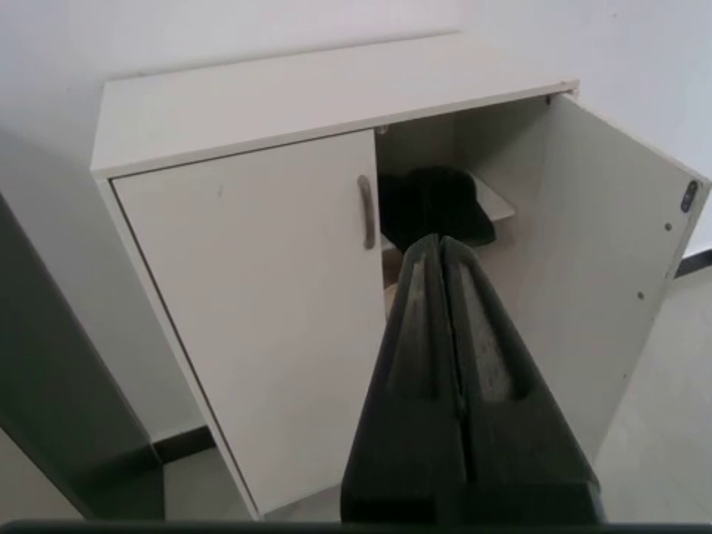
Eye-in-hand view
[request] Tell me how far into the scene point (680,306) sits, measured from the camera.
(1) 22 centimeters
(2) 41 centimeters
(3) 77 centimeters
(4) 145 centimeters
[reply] (4)
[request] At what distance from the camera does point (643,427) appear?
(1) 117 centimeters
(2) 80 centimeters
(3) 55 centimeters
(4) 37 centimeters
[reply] (1)
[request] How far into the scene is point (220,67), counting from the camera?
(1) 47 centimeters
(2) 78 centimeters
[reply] (2)
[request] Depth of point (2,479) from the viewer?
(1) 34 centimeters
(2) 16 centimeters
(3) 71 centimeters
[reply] (3)
